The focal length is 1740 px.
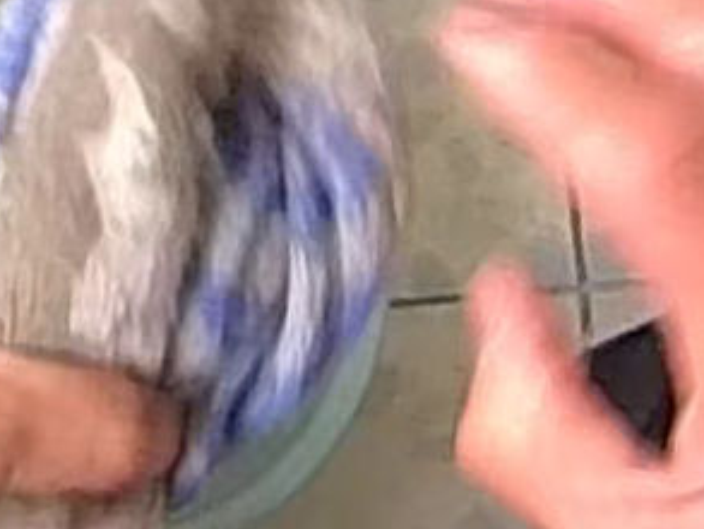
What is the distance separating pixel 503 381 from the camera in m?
0.29

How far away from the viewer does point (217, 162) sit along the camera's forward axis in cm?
31.7

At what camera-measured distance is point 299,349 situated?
1.109 feet

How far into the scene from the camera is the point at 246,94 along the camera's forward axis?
1.062 feet

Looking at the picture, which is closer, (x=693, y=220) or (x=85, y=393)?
(x=693, y=220)

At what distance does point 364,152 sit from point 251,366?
0.174 feet

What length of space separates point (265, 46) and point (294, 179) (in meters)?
0.03

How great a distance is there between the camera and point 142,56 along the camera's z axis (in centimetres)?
30.2

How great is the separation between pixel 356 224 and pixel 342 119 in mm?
20

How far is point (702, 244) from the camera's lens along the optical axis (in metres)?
0.25

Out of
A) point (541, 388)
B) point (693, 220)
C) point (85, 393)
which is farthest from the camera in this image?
point (85, 393)

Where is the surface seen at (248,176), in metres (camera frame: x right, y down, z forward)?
(-0.019, -0.016, 0.321)

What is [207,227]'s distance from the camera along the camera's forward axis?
319 millimetres

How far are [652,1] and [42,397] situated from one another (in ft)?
0.43

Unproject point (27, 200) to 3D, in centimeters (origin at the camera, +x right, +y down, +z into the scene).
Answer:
(-5.7, -1.1, 30.7)

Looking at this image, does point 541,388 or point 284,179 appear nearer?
point 541,388

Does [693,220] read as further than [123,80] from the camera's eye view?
No

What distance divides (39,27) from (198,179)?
0.04 m

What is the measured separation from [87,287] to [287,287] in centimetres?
4.0

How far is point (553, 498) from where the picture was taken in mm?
285

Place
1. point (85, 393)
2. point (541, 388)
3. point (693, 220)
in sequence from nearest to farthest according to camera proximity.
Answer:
1. point (693, 220)
2. point (541, 388)
3. point (85, 393)

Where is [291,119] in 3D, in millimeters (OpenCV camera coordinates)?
(-11, -27, 323)

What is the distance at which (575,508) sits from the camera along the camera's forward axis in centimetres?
28.3
